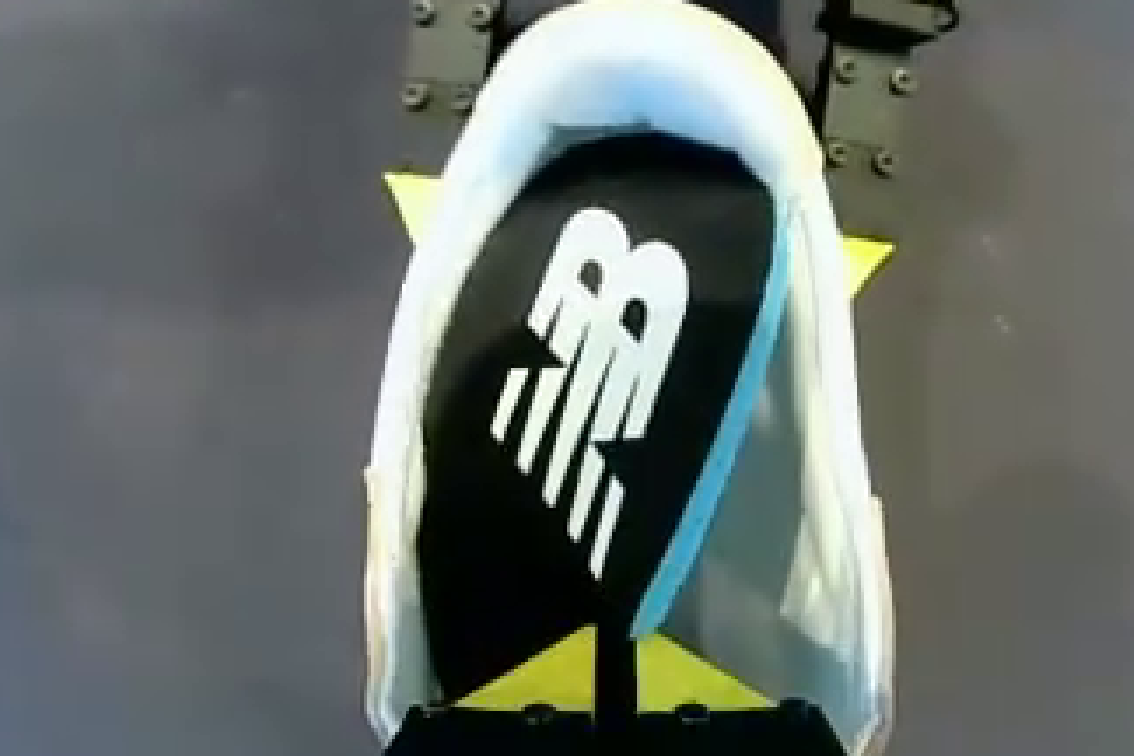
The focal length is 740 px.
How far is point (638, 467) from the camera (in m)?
0.115
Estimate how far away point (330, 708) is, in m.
0.213
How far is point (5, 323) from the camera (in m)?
0.225
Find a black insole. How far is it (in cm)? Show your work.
Pixel: (614, 295)
Opposite edges: (438, 366), (698, 471)
Span in pixels = √((698 − 438)² + (471 − 366)²) = 280 px
Actual span ≈ 4.6 cm
Distance = focal length × actual span / span in pixels = 740 × 4.6 / 280 = 12.2 cm
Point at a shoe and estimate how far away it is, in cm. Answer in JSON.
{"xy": [621, 442], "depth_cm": 11.5}
